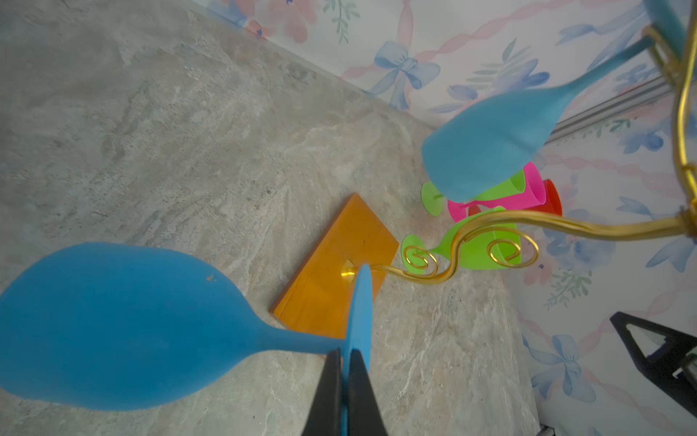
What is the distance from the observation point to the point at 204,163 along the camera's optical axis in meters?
0.295

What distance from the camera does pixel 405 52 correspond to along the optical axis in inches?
17.70

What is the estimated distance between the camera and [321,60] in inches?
17.76

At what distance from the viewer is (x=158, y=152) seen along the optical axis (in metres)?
0.270

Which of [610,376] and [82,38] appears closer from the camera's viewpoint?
[82,38]

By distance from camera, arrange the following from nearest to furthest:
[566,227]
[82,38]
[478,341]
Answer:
[566,227], [82,38], [478,341]

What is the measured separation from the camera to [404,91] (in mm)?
535

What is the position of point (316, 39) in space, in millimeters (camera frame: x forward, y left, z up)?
(413, 45, 292)

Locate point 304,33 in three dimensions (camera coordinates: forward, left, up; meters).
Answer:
(0.403, 0.064, 0.294)

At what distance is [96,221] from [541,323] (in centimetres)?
95.1

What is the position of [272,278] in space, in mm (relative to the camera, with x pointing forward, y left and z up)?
(310, 90, -65)

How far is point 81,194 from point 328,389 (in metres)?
0.295

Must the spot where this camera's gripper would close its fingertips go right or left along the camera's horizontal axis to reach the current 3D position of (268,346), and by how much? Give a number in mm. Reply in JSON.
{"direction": "left", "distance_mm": 33}

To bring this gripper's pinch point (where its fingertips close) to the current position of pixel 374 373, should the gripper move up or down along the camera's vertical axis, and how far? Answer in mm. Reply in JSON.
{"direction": "down", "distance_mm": 159}

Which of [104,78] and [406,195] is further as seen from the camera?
[406,195]

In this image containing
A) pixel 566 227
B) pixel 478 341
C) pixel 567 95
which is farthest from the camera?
pixel 478 341

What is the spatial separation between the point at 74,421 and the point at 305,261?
235 millimetres

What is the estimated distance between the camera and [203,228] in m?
0.279

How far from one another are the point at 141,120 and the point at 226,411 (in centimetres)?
30.6

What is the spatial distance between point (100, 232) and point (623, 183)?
3.194 feet

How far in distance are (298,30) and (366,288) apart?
436 millimetres

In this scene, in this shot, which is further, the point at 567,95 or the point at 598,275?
the point at 598,275

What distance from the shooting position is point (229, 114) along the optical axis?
326 mm

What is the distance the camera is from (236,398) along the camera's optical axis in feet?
0.862

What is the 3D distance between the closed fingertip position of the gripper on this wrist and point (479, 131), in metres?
0.216

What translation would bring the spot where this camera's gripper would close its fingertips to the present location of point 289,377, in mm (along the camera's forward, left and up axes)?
(204, 64, -124)

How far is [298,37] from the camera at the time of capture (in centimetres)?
40.9
